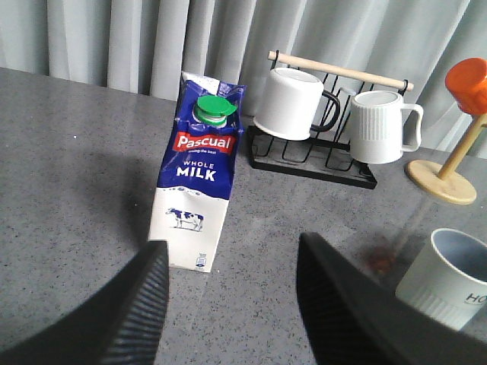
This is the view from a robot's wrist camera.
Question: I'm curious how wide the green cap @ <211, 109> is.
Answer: 2.9 centimetres

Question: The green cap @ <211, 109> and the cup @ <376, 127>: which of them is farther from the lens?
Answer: the cup

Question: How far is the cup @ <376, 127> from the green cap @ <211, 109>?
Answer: 34.2 centimetres

